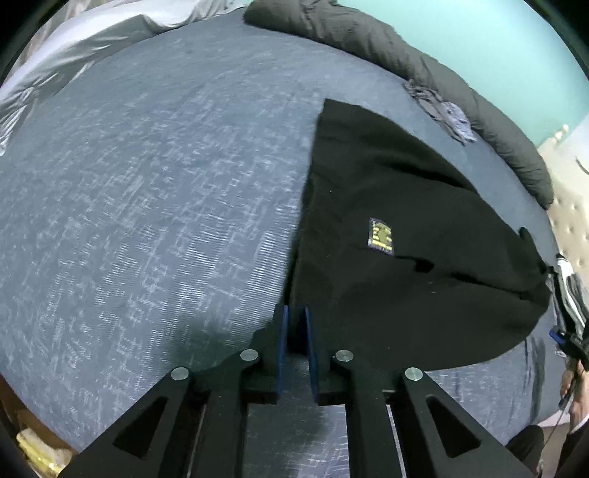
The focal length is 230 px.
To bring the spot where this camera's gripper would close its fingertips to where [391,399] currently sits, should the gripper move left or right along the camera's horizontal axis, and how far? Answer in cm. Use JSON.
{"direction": "right", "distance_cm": 3.2}

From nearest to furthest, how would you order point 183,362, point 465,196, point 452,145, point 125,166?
point 183,362
point 125,166
point 465,196
point 452,145

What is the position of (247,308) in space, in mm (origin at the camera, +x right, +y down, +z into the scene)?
(-35, 43, 161)

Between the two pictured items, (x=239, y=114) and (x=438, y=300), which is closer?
(x=438, y=300)

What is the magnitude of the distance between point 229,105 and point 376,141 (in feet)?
0.656

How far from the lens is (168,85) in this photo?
0.238 metres

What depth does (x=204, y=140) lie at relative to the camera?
0.211m

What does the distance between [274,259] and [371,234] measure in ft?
0.301

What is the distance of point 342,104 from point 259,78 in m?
0.161

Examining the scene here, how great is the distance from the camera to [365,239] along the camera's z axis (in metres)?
0.197

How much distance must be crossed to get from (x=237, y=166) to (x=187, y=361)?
0.589 feet

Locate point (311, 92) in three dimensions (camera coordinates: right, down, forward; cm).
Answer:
(2.9, -28.0, 32.9)

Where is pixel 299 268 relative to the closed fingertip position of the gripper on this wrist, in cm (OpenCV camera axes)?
(0.4, -2.1, 3.6)

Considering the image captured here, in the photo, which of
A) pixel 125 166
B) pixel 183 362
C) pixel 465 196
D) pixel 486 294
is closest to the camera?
pixel 183 362

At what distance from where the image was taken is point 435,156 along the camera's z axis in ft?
0.898

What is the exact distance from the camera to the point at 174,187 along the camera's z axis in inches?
7.02

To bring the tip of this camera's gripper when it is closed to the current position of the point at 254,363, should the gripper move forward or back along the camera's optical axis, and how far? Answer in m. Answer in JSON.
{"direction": "back", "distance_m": 0.060}

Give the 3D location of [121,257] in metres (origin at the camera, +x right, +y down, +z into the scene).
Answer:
(-0.135, 0.005, 0.139)

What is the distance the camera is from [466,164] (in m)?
0.439

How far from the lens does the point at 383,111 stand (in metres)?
0.380

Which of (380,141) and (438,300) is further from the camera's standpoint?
(380,141)

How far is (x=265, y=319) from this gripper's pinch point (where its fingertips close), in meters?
0.041

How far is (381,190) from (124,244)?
0.834ft

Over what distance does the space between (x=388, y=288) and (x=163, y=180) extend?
22.5cm

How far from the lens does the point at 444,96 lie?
56.1cm

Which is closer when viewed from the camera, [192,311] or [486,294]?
[192,311]

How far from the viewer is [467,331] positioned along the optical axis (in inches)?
7.32
